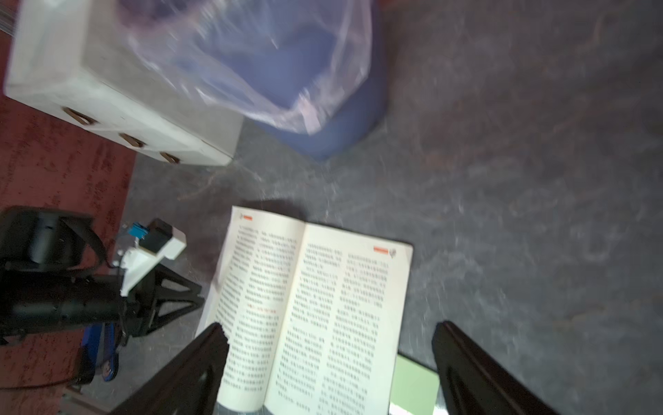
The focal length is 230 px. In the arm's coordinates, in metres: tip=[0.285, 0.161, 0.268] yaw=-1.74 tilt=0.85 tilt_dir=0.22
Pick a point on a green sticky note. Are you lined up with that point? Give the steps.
Green sticky note: at (415, 384)
Where the gripper would land if lowered straight down: (402, 301)
Error right in the picture ≈ 0.007 m
Error up in the picture ≈ -0.090 m
Picture right, in the arm's axes = (cos(yaw), sin(yaw)) = (cos(-1.74), sin(-1.74)) = (-0.168, -0.986)
Picture up, in the arm's axes = (-sin(yaw), cos(yaw)) = (0.986, -0.168)
Move = error right · picture right + error up · picture up = 0.007 · (-0.168, -0.986) + (-0.090) · (0.986, -0.168) = (-0.090, 0.008) m
Goal = tip + move = (0.285, 0.161) + (-0.090, 0.008) = (0.195, 0.169) m
Distance to move = √((-0.090)² + 0.008²) = 0.090 m
Lined up (within 0.02 m)? 0.090 ≥ 0.02, so no
